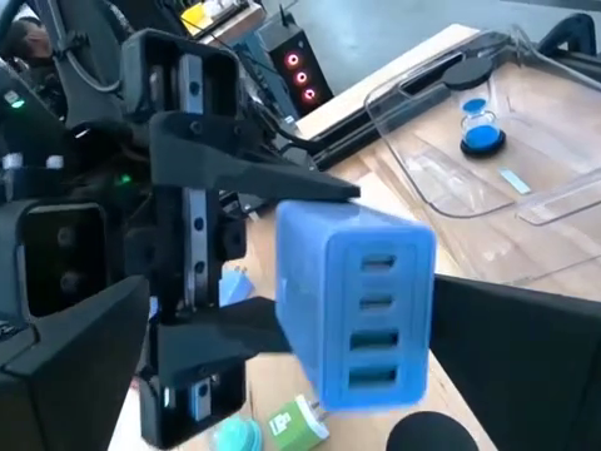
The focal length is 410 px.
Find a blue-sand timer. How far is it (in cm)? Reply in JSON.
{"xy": [467, 77], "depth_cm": 40.7}
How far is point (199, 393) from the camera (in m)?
0.191
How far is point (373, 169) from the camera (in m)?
0.550
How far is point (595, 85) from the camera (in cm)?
44.7
